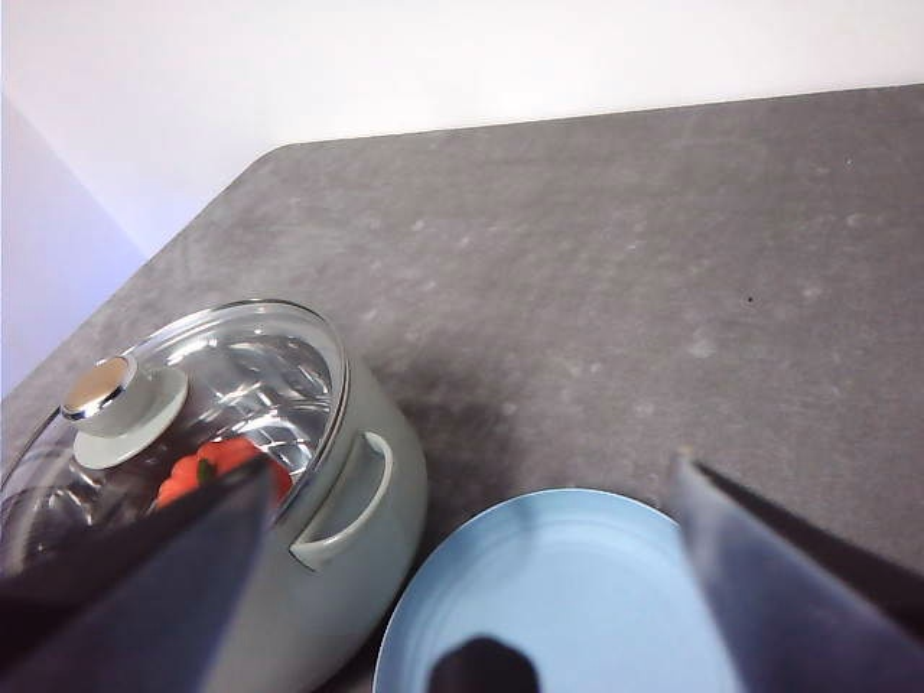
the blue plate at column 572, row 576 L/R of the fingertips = right
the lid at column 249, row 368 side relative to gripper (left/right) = left
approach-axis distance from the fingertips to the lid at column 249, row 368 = 32 centimeters
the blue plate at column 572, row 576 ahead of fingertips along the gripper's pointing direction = 19 centimeters
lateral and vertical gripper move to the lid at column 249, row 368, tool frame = left: 16 centimeters / down: 12 centimeters
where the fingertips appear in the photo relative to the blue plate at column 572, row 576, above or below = above
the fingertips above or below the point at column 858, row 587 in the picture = above
